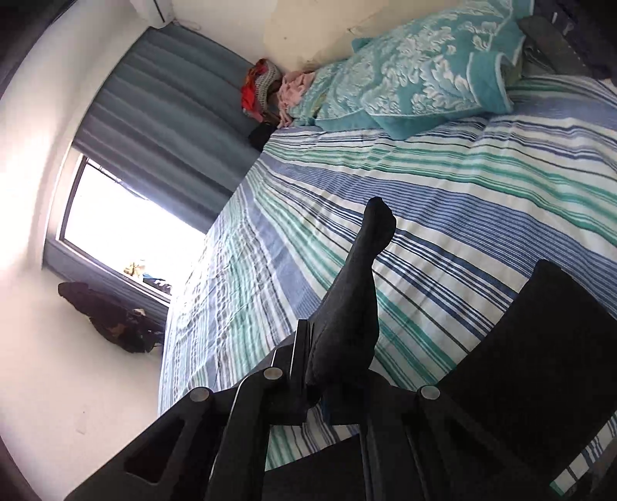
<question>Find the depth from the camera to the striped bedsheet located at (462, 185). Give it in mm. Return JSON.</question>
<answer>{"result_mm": 221}</answer>
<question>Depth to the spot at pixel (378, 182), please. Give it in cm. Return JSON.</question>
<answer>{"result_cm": 36}</answer>
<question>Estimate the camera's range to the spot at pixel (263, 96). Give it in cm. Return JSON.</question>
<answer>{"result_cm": 163}</answer>
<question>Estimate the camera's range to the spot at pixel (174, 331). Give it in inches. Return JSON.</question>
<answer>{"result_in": 44}</answer>
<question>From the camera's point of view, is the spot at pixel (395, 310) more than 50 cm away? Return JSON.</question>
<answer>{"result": false}</answer>
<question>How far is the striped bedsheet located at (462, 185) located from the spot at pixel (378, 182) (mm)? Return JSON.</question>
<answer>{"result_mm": 164}</answer>
